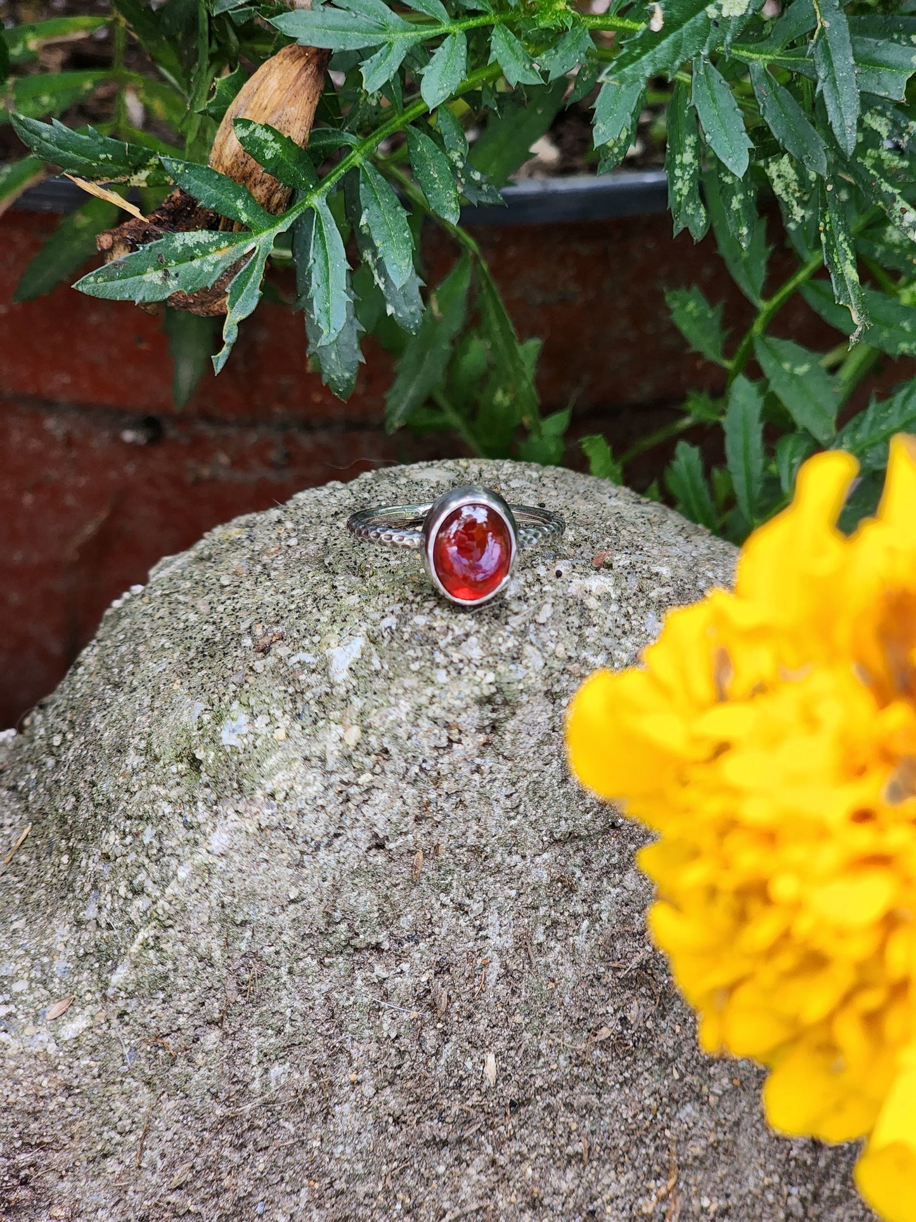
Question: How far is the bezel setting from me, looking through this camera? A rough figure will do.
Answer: ~150 millimetres

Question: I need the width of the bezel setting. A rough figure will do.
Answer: ~9 millimetres

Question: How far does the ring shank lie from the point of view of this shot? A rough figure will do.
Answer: ~157 millimetres

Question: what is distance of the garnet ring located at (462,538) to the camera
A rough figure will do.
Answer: ~150 millimetres

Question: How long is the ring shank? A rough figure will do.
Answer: ~21 millimetres

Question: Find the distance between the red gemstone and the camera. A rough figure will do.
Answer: ~151 millimetres

